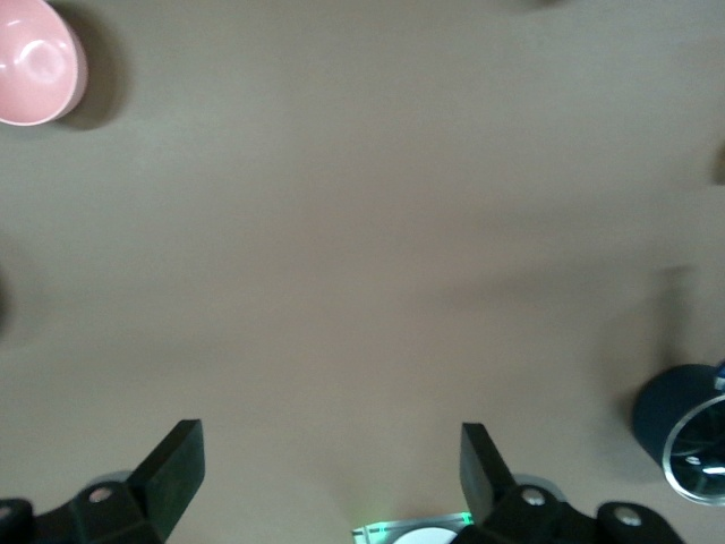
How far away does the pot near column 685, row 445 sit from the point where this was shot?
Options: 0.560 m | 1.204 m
0.560 m

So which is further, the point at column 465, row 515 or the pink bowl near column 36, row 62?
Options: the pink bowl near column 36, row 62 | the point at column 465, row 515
the point at column 465, row 515

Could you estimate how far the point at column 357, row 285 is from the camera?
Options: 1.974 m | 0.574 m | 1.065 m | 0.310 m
0.574 m

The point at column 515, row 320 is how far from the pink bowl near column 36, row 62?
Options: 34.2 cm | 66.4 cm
66.4 cm

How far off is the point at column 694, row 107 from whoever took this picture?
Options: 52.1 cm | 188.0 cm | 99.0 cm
52.1 cm

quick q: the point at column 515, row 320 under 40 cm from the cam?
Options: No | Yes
No

